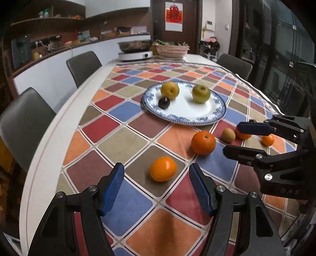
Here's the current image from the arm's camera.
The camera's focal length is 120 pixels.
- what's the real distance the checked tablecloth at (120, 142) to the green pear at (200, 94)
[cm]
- ~21.5 cm
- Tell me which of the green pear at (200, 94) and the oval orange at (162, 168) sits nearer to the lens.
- the oval orange
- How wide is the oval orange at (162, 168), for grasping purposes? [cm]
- ~3.8 cm
